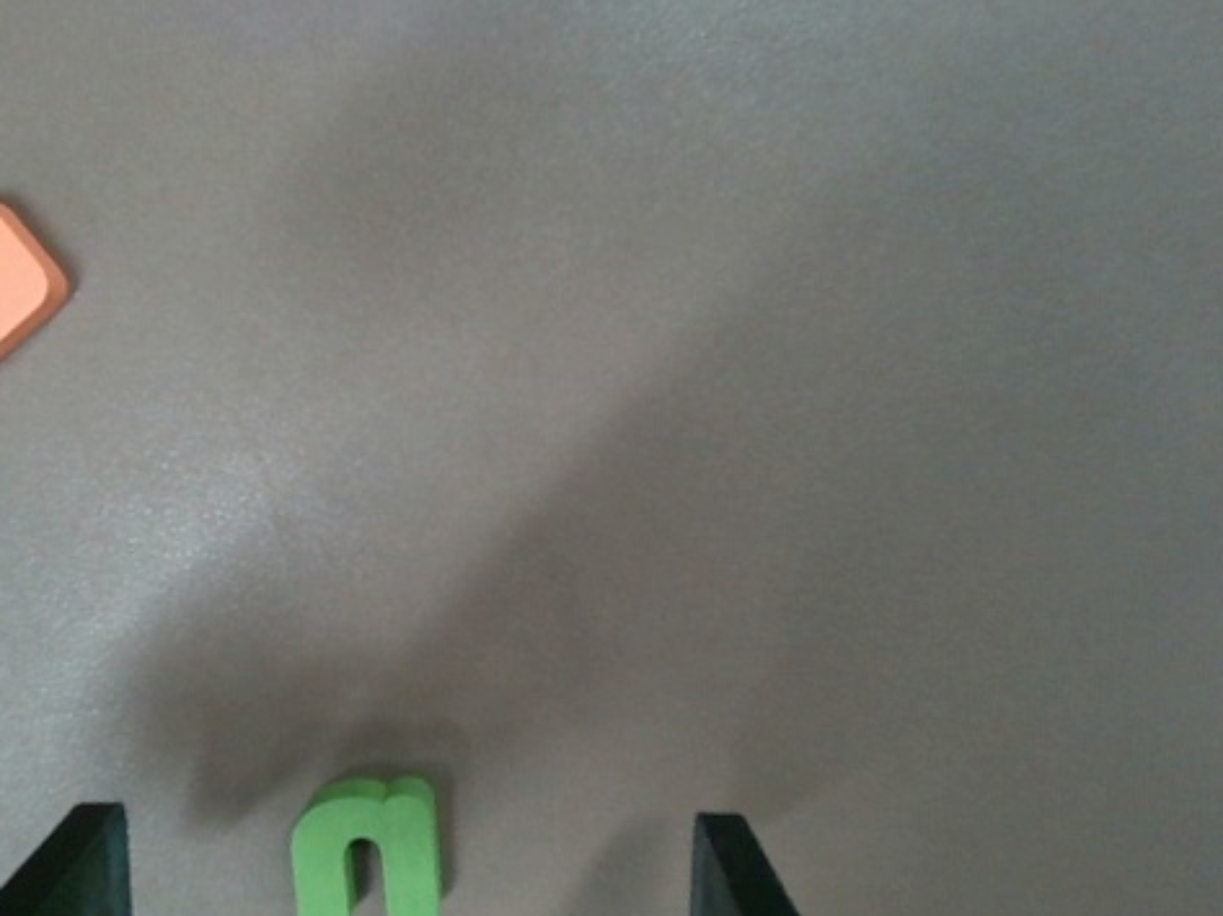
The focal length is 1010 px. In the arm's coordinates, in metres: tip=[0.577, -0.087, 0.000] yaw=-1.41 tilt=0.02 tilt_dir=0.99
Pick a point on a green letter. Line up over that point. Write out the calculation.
Green letter: at (394, 816)
Where the gripper would land: (410, 863)
Gap right in the image ≈ -0.003 m
Gap up in the image ≈ 0.010 m
Image right, in the arm's axes = (cos(yaw), sin(yaw)) = (cos(-1.41), sin(-1.41)) = (0.160, -0.987)
Image up, in the arm's axes = (-sin(yaw), cos(yaw)) = (0.987, 0.160)
Move = gap right · image right + gap up · image up = -0.003 · (0.160, -0.987) + 0.010 · (0.987, 0.160) = (0.009, 0.005) m
Goal = tip + move = (0.577, -0.087) + (0.009, 0.005) = (0.586, -0.082) m
Length of the move = √(0.009² + 0.005²) = 0.010 m
Already lined up (within 0.02 m)? 0.010 < 0.02, so yes
